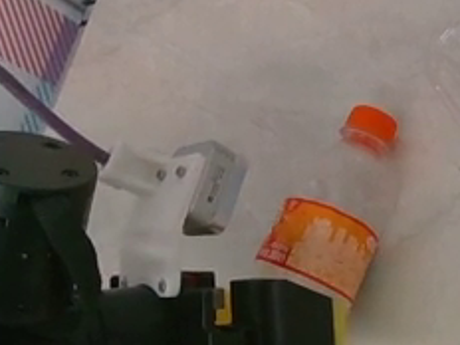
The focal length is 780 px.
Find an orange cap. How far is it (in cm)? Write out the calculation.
Pixel: (373, 121)
Endpoints: (350, 115), (397, 131)
Size in the image = sqrt((397 - 350)^2 + (131 - 115)^2) = 50 px
Actual size ≈ 3.0 cm
Distance from the camera = focal length * actual size / size in the image = 780 * 3.0 / 50 = 46.8 cm
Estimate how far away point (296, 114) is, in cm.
56.0
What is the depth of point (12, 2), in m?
0.905
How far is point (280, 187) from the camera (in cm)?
53.3
